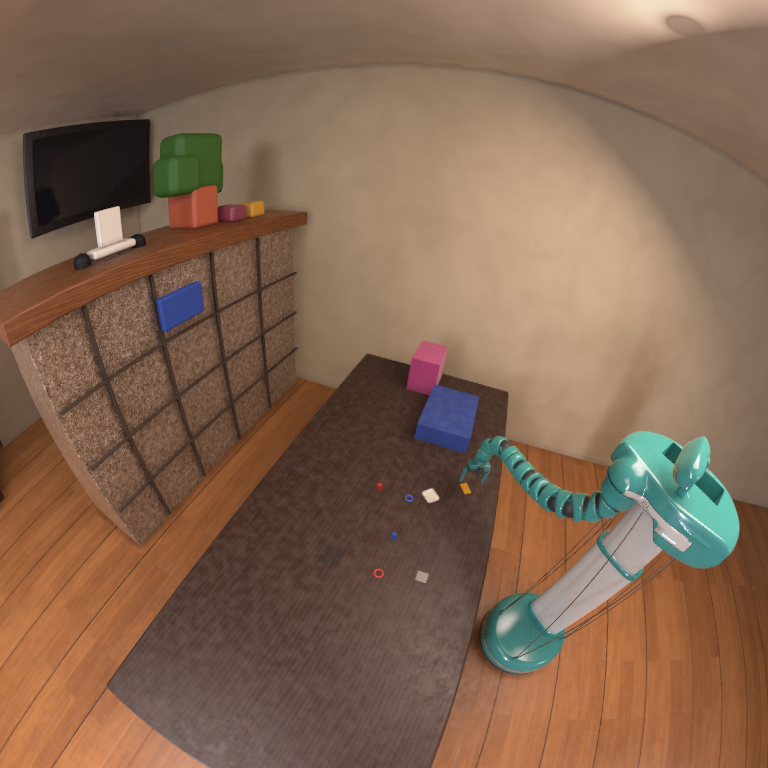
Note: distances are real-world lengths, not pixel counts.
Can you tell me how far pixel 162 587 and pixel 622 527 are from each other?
2630 mm

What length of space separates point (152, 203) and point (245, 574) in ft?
14.248

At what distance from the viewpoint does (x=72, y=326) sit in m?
1.166

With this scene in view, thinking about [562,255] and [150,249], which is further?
[562,255]

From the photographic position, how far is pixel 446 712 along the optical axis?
2.706ft

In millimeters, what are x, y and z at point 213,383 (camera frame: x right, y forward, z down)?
(-1287, 2389, -4)

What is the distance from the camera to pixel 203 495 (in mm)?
2360

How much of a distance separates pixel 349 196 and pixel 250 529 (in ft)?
8.350

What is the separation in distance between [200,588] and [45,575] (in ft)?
6.088

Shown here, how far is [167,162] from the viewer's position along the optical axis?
5.025 feet

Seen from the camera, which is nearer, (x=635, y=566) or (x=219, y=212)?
(x=635, y=566)

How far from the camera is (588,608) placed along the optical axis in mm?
1263

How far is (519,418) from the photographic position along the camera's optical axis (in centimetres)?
312.8

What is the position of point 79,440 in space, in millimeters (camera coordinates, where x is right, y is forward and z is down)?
(-1628, 1321, 302)

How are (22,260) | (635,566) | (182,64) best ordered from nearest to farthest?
(635,566) < (182,64) < (22,260)

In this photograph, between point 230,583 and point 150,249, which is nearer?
point 230,583

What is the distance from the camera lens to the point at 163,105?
2.467 m

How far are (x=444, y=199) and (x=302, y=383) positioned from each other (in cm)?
238.9

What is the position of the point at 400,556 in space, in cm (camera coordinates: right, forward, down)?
(7.3, 140.0, 76.5)

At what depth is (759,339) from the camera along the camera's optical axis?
177.0 cm

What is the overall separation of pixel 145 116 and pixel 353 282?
11.764ft

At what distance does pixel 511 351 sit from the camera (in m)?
2.824

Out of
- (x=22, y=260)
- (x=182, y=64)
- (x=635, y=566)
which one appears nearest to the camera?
(x=635, y=566)
